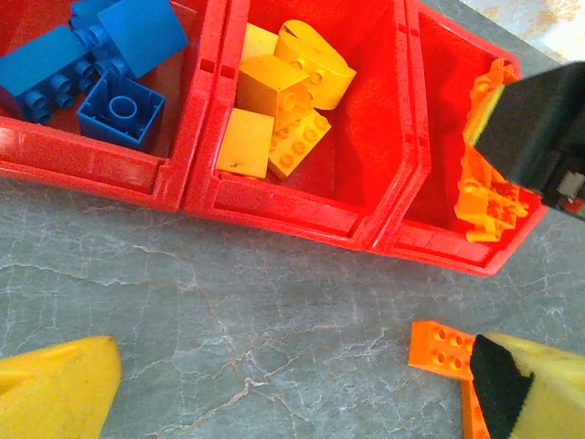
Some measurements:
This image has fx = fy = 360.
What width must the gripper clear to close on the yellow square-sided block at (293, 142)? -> Around 2.6 cm
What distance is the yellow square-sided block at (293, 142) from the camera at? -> Around 25.6 cm
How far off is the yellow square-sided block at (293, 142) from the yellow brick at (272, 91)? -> Around 4.3 cm
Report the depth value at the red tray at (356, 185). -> Around 24.5 cm
